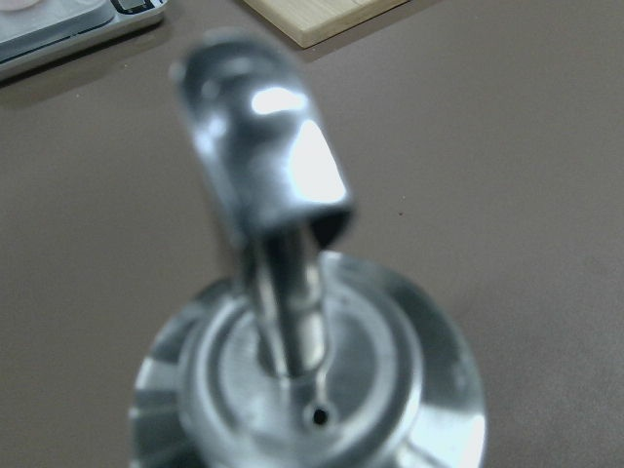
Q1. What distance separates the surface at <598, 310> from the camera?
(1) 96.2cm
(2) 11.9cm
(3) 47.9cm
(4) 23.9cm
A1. 4

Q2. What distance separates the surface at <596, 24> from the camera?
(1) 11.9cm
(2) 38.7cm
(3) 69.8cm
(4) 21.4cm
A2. 2

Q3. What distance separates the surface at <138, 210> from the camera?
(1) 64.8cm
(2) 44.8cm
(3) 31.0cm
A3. 3

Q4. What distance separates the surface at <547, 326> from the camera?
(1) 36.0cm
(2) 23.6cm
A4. 2

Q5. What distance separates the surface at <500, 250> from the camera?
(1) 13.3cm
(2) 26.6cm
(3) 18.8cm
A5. 2

